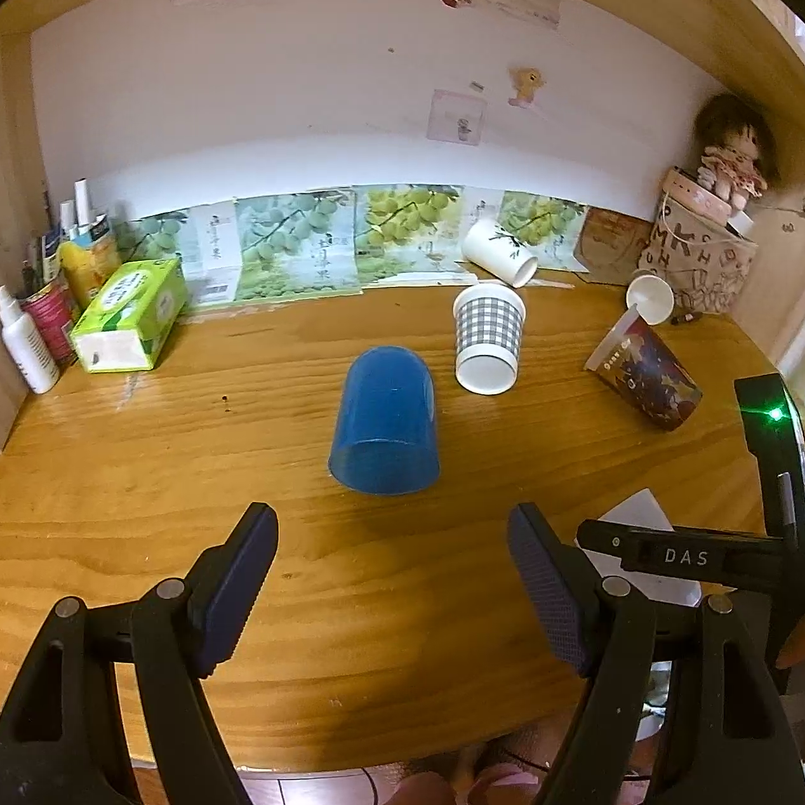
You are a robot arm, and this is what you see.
From the camera's view, is it untrue that the printed cup at pixel <629, 359> is not to the left of the white bowl-like cup at pixel <488, 310>?
A: no B: yes

A

Shifting the printed cup at pixel <629, 359> which way, right or left in the camera view, would widen the horizontal gap between it and the white bowl-like cup at pixel <488, 310>?
A: left B: right

B

